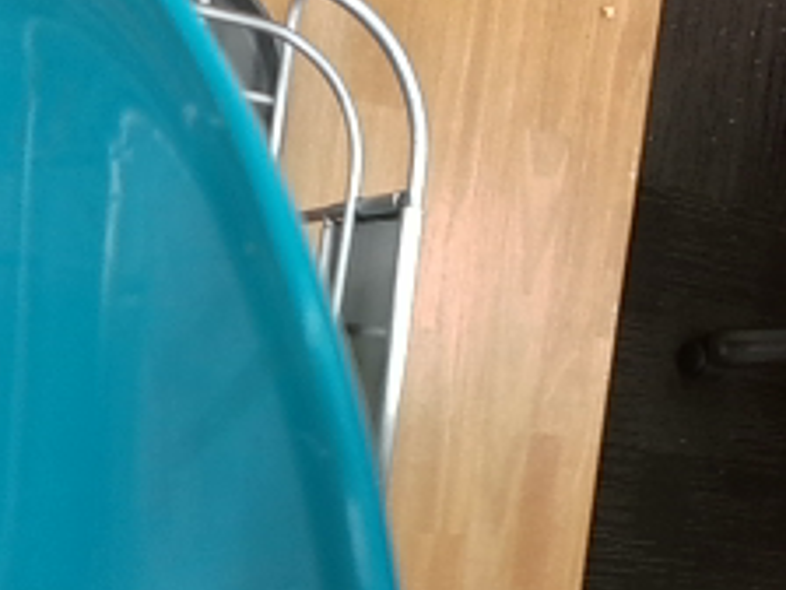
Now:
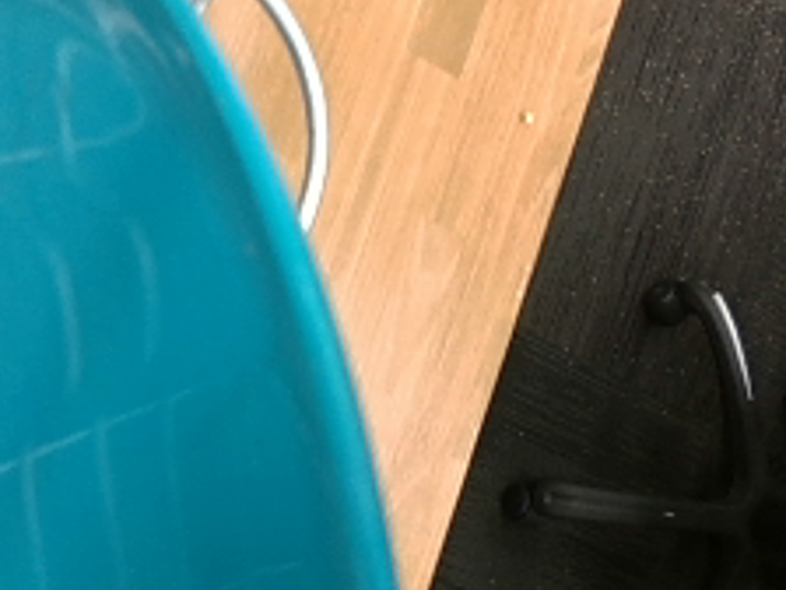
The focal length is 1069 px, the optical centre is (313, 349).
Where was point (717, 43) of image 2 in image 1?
out of view
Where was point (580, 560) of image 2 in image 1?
[769, 402]
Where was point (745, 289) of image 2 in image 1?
out of view
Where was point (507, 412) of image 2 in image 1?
[665, 273]
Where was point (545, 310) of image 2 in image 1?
[685, 163]
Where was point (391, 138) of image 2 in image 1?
[483, 65]
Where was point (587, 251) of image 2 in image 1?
[718, 93]
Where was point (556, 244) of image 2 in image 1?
[684, 93]
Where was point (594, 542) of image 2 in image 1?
[781, 382]
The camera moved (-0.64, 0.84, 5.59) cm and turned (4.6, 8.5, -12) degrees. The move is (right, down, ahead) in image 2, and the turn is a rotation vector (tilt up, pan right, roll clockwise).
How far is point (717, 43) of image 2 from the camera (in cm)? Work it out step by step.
Same point in image 1: out of view, so can't triangulate
Estimated depth ≈ 157.5 cm
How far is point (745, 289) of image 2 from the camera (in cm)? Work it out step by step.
Same point in image 1: out of view, so can't triangulate
Estimated depth ≈ 163.5 cm
